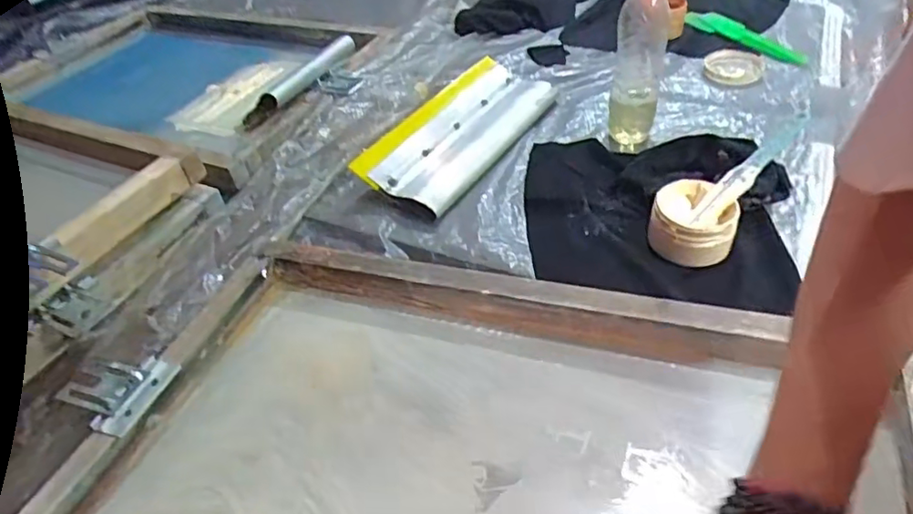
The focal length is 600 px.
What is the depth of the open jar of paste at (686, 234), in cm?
67.8
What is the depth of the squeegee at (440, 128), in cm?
87.9
